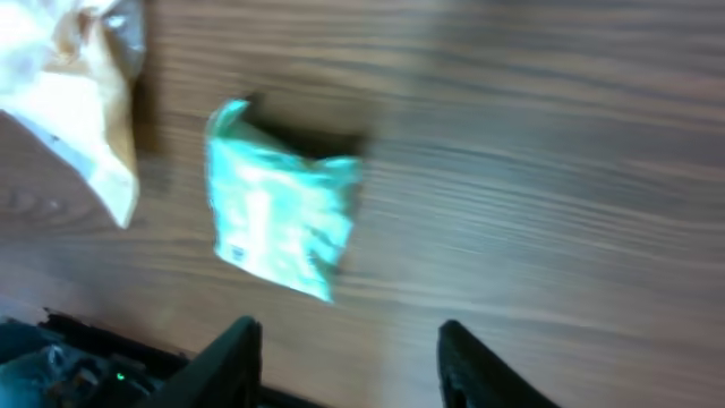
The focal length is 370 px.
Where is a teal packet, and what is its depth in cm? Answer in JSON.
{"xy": [280, 193], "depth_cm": 17.8}
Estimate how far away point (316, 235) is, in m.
0.192
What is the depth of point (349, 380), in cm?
31.5
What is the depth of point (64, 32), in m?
0.154
